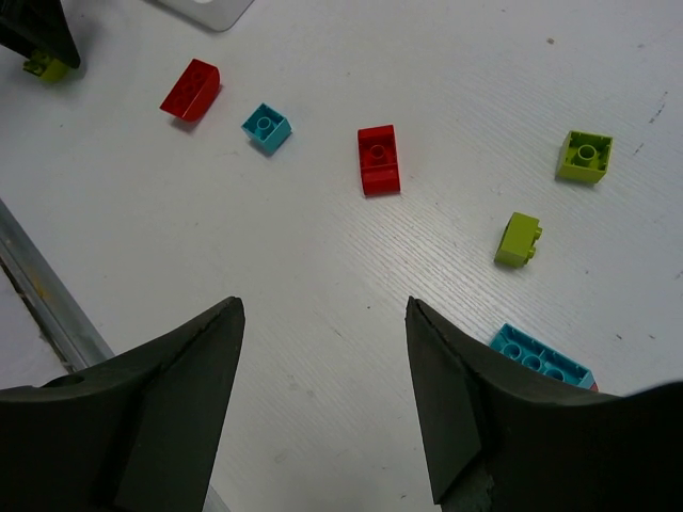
(1) Suppose the image is cut in two down the middle and only the left piece is saved. Is the yellow-green lego at 515,251 in the saved piece?
1. yes
2. no
Solution: 2
(2) To set a cup down right next to the cyan lego at 510,341, which side of the image should it go on, left or right?
1. left
2. right
Solution: 2
